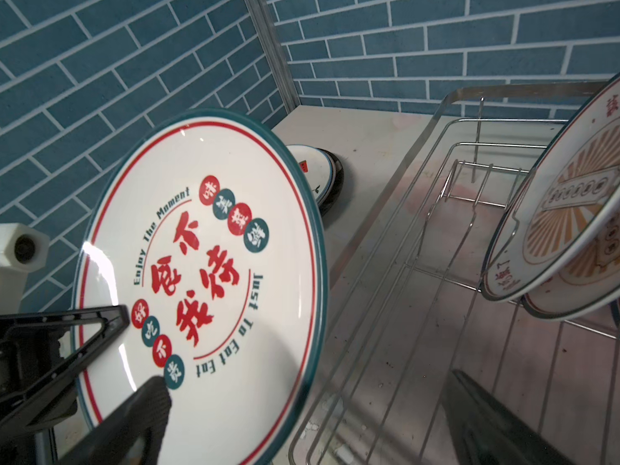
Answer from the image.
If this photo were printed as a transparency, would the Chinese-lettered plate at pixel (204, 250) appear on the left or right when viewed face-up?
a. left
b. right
a
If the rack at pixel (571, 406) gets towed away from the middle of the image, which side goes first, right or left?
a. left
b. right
b
